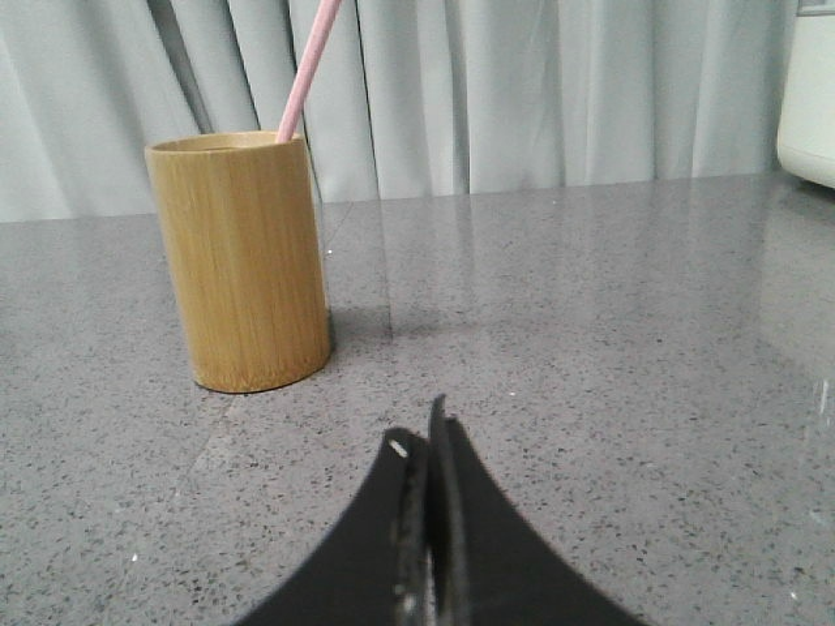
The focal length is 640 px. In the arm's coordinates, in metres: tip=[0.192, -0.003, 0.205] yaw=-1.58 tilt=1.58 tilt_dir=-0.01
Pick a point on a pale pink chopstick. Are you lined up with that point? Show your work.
Pale pink chopstick: pixel (303, 74)
Spot straight below the gripper: below the image
Error right in the image ≈ -0.050 m
Error up in the image ≈ 0.232 m
Image right, in the arm's axes = (cos(yaw), sin(yaw)) = (cos(-1.58), sin(-1.58)) = (-0.009, -1.000)
Image up, in the arm's axes = (-sin(yaw), cos(yaw)) = (1.000, -0.009)
Move = error right × image right + error up × image up = -0.050 × (-0.009, -1.000) + 0.232 × (1.000, -0.009) = (0.232, 0.048) m
Target = tip + move = (0.192, -0.003) + (0.232, 0.048) = (0.424, 0.045) m
Distance to move = √(0.232² + 0.048²) = 0.237 m
Lined up (within 0.02 m)? 0.237 ≥ 0.02, so no
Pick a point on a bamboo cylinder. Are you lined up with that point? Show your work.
Bamboo cylinder: pixel (232, 189)
Spot straight below the gripper: below the image
Error right in the image ≈ -0.091 m
Error up in the image ≈ 0.212 m
Image right, in the arm's axes = (cos(yaw), sin(yaw)) = (cos(-1.58), sin(-1.58)) = (-0.009, -1.000)
Image up, in the arm's axes = (-sin(yaw), cos(yaw)) = (1.000, -0.009)
Move = error right × image right + error up × image up = -0.091 × (-0.009, -1.000) + 0.212 × (1.000, -0.009) = (0.213, 0.089) m
Target = tip + move = (0.192, -0.003) + (0.213, 0.089) = (0.405, 0.086) m
Distance to move = √(0.213² + 0.089²) = 0.231 m
Lined up (within 0.02 m)? 0.231 ≥ 0.02, so no
